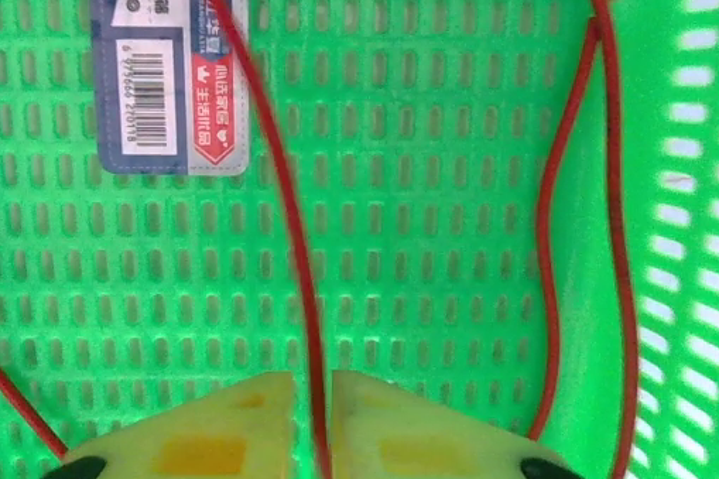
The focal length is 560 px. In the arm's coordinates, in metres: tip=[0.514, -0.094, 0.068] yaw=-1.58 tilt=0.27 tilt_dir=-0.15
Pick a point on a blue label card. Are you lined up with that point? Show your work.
Blue label card: at (170, 47)
Spot straight below the gripper: (305, 302)
Offset right in the picture ~ -0.030 m
Offset up in the picture ~ 0.060 m
Picture right, in the arm's axes = (cos(yaw), sin(yaw)) = (cos(-1.58), sin(-1.58)) = (-0.009, -1.000)
Picture up, in the arm's axes = (-sin(yaw), cos(yaw)) = (1.000, -0.009)
Move = offset right * picture right + offset up * picture up = -0.030 * (-0.009, -1.000) + 0.060 * (1.000, -0.009) = (0.060, 0.029) m
New position = tip + move = (0.514, -0.094) + (0.060, 0.029) = (0.574, -0.065) m
Length of the move = sqrt(0.060**2 + 0.029**2) = 0.067 m
Lined up (within 0.02 m)? 0.067 >= 0.02, so no
